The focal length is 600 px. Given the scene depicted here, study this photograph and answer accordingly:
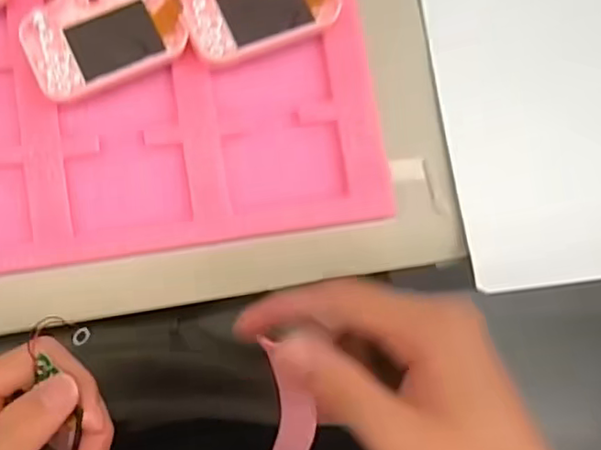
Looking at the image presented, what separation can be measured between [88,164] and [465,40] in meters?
0.56

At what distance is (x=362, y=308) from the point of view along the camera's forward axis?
10.89 inches

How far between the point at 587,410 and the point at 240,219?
1232 mm

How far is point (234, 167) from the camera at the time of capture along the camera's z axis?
32.5 centimetres

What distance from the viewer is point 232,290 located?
0.33 meters

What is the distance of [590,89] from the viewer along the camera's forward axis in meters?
0.67

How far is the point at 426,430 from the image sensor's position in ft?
0.84

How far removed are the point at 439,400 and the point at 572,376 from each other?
1.20 metres

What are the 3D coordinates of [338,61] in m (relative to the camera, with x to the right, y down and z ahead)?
(0.019, -0.092, 0.342)

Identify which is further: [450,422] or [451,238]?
[451,238]

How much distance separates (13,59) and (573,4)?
1.860 feet

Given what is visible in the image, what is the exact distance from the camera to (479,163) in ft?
2.61

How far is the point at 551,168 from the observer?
2.403 feet

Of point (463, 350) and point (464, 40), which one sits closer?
point (463, 350)

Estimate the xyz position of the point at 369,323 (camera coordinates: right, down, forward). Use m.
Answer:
(0.028, 0.042, 0.274)

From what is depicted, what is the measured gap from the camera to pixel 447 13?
29.14 inches

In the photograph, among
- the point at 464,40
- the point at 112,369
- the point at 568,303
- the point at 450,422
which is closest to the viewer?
the point at 450,422

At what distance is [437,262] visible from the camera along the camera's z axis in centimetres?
35.9

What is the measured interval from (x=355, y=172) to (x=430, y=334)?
10.3 cm

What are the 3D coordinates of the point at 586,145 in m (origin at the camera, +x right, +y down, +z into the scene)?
(0.291, -0.086, 0.697)

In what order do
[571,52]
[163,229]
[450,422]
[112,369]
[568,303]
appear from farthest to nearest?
[568,303] → [571,52] → [112,369] → [163,229] → [450,422]

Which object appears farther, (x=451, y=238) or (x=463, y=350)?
(x=451, y=238)

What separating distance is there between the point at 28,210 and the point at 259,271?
129 millimetres
